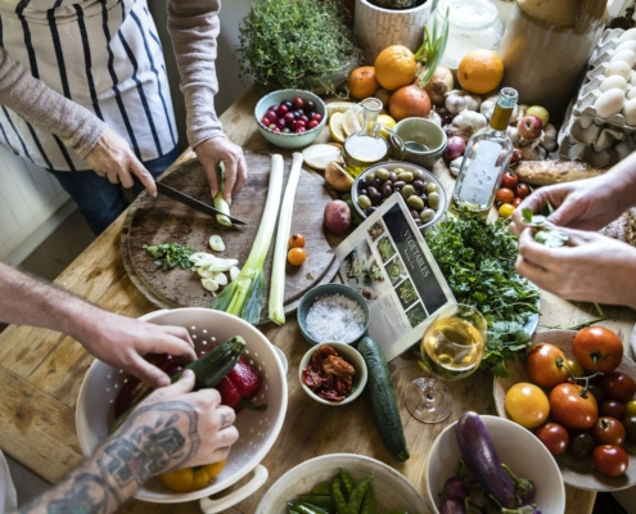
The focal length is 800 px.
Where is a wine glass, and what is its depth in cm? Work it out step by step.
Pixel: (446, 360)
Opposite edges: (420, 420), (470, 306)
Span in the image = sqrt((470 - 420)**2 + (420 - 306)**2) = 124 px
Physical span ~ 18.7 cm
Distance = focal length * physical span / span in the image = 800 * 18.7 / 124 = 120.6 cm
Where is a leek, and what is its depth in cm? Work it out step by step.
Pixel: (283, 244)
Opposite edges: (274, 321), (296, 152)
Span in the image = sqrt((296 - 274)**2 + (321 - 152)**2) = 170 px
Physical span ~ 29.6 cm
Distance = focal length * physical span / span in the image = 800 * 29.6 / 170 = 139.3 cm
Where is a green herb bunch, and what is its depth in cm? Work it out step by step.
Pixel: (487, 282)
Opposite edges: (460, 217), (509, 373)
Span in the image = sqrt((509 - 460)**2 + (373 - 217)**2) = 164 px
Physical span ~ 27.0 cm
Distance = focal length * physical span / span in the image = 800 * 27.0 / 164 = 131.7 cm
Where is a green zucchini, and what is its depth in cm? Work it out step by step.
Pixel: (204, 369)
Opposite edges: (109, 432), (244, 345)
Span in the image = sqrt((244 - 109)**2 + (432 - 345)**2) = 161 px
Physical span ~ 22.4 cm
Distance = focal length * physical span / span in the image = 800 * 22.4 / 161 = 111.3 cm
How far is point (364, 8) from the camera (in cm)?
173.1
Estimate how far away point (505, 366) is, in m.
1.252
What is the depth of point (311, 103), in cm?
166.6
